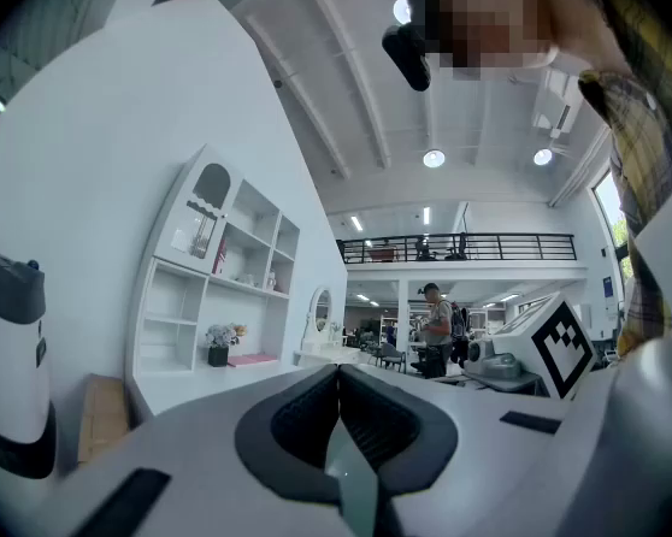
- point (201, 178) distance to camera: 2.4 ft
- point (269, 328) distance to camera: 4.6 ft
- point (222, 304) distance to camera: 3.6 ft
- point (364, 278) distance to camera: 16.1 ft
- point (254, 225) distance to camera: 4.5 ft
